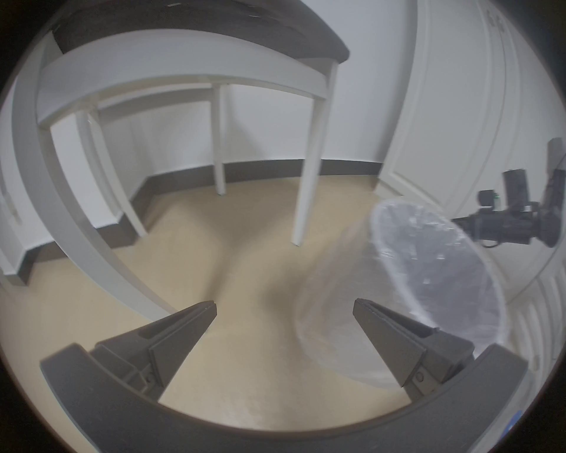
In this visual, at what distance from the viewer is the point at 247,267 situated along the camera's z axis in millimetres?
363

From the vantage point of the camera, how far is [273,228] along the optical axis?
0.471m

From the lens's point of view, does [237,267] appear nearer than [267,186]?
Yes

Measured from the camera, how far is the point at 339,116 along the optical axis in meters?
0.610

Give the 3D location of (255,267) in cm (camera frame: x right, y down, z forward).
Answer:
(-6.7, 10.0, 36.5)

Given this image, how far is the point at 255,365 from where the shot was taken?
0.691 feet

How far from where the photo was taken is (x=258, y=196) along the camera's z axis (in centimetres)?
59.1

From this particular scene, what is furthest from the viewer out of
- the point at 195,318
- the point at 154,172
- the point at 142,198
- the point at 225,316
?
the point at 154,172

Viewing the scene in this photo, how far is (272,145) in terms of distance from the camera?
24.47 inches

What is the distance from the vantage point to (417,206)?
184 millimetres

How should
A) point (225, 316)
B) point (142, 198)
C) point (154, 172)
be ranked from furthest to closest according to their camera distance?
point (154, 172) > point (142, 198) > point (225, 316)

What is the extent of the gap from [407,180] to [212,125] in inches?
30.98

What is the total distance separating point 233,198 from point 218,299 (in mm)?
389

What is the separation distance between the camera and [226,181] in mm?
644

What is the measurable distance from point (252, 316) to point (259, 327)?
1.07 inches

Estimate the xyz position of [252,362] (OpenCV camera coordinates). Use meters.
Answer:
(-0.055, 0.243, 0.215)

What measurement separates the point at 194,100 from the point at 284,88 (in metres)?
0.489

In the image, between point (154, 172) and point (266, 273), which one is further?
point (154, 172)

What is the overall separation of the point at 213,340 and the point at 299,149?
764mm

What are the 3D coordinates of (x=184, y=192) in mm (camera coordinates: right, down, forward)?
(-417, -145, 575)

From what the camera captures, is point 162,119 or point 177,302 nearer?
point 177,302

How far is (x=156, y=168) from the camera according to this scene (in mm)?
485

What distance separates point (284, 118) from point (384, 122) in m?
0.643
